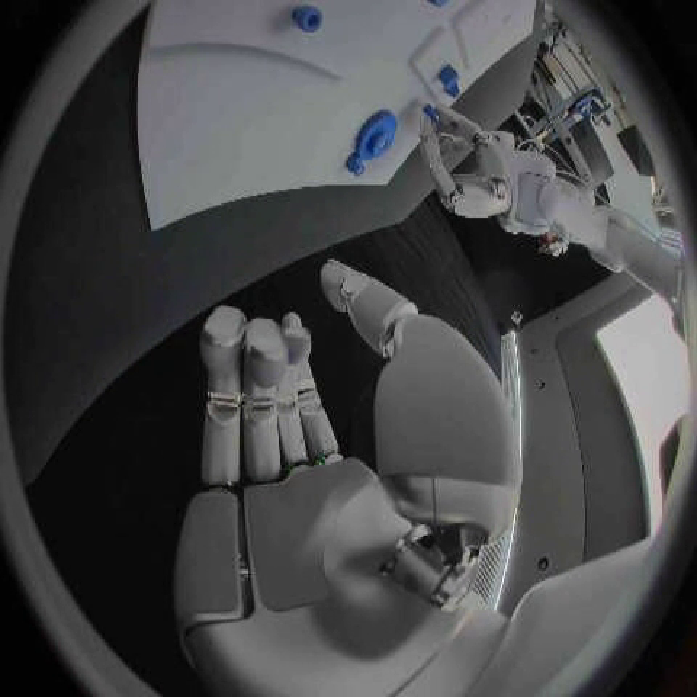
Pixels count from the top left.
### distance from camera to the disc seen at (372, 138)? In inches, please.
7.2

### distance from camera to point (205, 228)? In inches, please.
6.2

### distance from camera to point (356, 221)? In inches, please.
17.5

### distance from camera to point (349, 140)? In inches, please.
7.1

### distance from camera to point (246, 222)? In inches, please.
7.8

